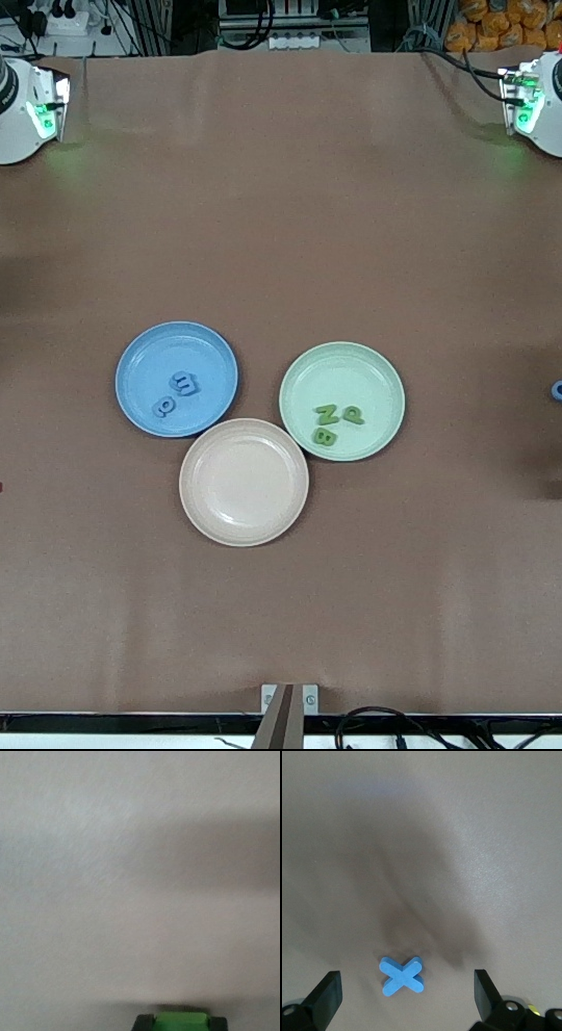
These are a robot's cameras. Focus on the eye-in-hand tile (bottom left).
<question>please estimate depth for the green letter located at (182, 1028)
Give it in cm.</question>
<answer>14.9 cm</answer>
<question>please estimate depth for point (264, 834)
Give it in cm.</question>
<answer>14.1 cm</answer>
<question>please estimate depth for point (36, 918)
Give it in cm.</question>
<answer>16.9 cm</answer>
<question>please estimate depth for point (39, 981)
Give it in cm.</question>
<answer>17.4 cm</answer>
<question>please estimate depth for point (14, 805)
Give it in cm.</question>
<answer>16.3 cm</answer>
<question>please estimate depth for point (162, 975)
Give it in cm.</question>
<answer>16.0 cm</answer>
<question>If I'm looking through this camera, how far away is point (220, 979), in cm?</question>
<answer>15.4 cm</answer>
